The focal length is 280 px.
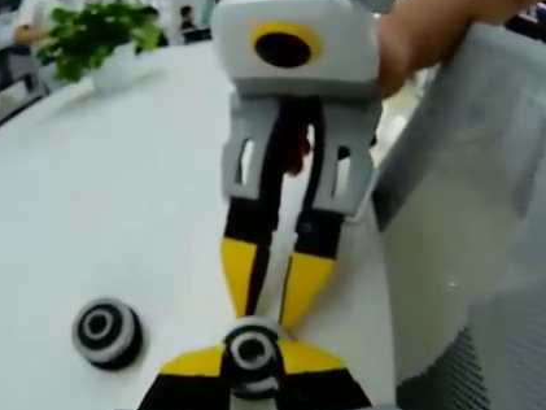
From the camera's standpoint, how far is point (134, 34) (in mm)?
543

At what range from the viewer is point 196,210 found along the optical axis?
8.92 inches

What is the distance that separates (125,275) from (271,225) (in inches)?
4.43

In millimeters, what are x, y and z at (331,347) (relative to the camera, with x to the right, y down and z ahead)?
(34, 78, 137)

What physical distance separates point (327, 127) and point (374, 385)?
0.451ft

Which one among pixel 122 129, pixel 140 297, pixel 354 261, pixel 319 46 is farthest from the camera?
pixel 122 129

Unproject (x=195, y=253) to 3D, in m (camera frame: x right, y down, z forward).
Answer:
(-0.055, 0.035, 0.190)

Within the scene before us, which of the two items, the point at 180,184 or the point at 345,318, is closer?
the point at 345,318

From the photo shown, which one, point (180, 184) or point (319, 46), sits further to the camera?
point (180, 184)

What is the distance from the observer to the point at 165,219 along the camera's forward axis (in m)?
0.218

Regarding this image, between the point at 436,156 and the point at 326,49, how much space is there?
0.166 meters

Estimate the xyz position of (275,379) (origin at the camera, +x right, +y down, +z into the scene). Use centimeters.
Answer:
(0.3, 7.7, 10.5)

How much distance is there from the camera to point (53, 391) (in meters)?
0.096

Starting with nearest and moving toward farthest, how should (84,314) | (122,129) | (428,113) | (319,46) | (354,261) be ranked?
(319,46)
(84,314)
(354,261)
(428,113)
(122,129)

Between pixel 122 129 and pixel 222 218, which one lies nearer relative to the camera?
pixel 222 218

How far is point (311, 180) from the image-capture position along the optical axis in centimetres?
13.7

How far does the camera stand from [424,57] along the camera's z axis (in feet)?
0.589

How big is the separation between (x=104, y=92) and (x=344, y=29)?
78.6 centimetres

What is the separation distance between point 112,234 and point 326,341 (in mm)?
186

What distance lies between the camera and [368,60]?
0.100 meters

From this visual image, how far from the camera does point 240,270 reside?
0.457 feet

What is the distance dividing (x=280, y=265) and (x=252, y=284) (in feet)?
0.149

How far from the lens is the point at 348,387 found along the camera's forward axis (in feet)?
0.238
